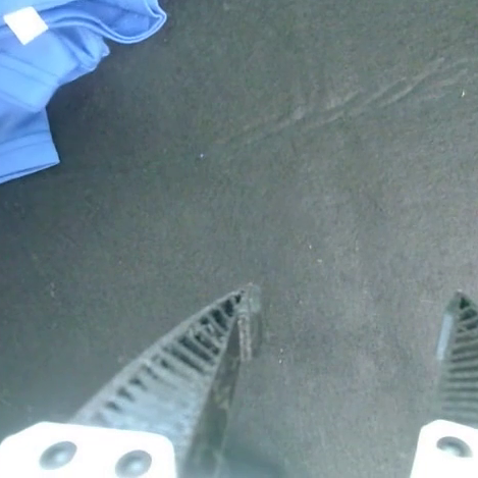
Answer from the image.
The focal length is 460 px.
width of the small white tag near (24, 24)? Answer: Approximately 14 mm.
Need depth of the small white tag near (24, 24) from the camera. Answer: 208 mm.
